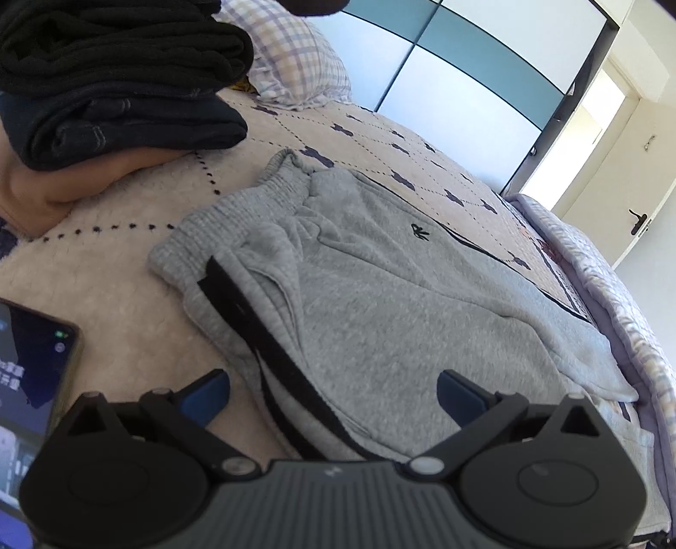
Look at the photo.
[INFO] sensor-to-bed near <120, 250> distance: 16.8 centimeters
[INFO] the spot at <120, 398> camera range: 10.7 centimeters
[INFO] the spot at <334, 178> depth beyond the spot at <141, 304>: 17.6 centimeters
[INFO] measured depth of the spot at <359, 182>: 37.6 centimeters
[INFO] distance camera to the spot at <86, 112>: 13.5 centimeters
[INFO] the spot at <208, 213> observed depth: 18.0 centimeters
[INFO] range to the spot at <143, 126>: 18.9 centimeters
